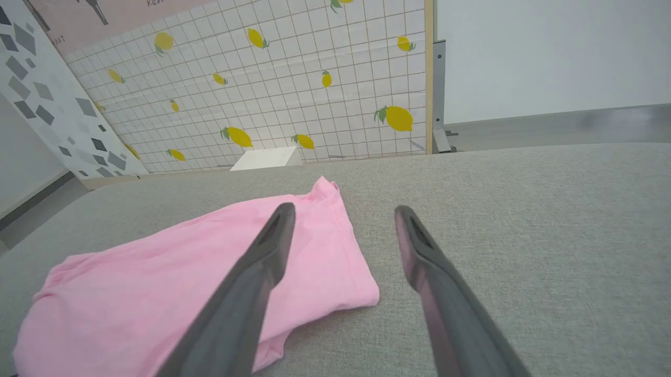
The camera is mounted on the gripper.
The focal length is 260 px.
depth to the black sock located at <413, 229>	black sock not found
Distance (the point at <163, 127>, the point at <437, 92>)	104.1 centimetres
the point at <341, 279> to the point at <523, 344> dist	12.3 centimetres
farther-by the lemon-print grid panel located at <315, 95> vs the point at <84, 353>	63.0 centimetres
